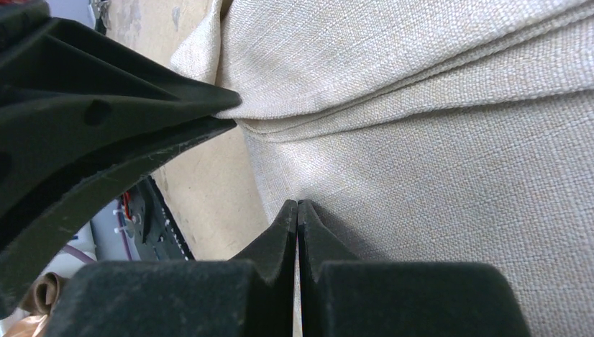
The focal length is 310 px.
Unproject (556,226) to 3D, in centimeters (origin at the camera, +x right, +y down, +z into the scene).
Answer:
(6.8, 1.5, 8.0)

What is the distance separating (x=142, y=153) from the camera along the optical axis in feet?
0.393

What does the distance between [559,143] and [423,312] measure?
73 mm

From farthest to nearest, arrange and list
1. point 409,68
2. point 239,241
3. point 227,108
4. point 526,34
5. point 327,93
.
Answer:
point 239,241
point 227,108
point 327,93
point 409,68
point 526,34

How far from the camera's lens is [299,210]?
0.420ft

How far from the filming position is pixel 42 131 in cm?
7.8

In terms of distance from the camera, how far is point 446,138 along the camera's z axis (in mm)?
98

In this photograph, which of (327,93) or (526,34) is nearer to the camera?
(526,34)

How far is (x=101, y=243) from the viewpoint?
26.40 inches

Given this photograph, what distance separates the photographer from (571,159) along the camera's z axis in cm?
7.6

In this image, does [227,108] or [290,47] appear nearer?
[290,47]

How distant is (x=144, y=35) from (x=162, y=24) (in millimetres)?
57

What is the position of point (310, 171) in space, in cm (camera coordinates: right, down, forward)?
(0.6, 0.1, 14.4)

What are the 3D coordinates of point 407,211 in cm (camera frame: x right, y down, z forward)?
(3.9, 1.5, 11.0)

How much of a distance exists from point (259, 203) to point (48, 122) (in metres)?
0.122

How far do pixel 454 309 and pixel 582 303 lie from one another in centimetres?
7.6

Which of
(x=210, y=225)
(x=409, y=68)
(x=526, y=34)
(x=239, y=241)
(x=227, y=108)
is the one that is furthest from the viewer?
(x=210, y=225)

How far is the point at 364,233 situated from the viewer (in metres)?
0.124

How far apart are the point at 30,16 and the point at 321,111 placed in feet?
0.358

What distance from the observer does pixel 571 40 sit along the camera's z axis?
0.068 m

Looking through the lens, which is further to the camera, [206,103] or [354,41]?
[206,103]

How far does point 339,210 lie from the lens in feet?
0.437

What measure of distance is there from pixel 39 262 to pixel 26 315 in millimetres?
711
